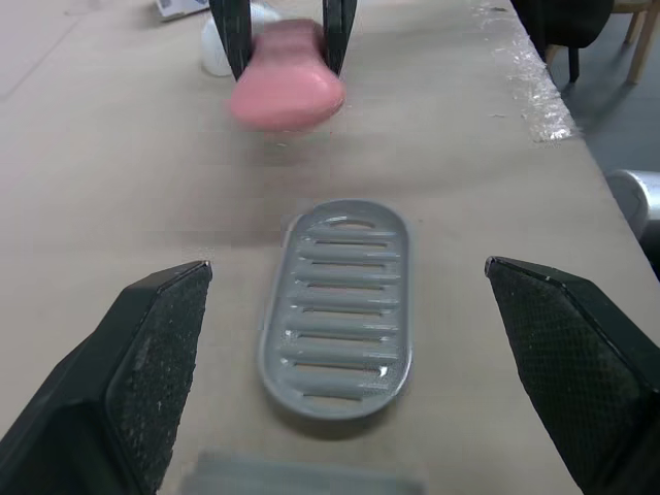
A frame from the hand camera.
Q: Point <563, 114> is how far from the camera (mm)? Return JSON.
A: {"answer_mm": 249}
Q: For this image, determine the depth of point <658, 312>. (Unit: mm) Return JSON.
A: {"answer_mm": 159}
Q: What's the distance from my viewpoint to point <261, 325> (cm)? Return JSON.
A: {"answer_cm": 17.3}
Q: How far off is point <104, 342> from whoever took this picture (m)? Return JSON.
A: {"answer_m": 0.062}
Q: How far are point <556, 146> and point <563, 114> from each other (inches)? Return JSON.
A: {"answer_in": 1.4}
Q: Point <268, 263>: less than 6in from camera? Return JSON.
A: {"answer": false}
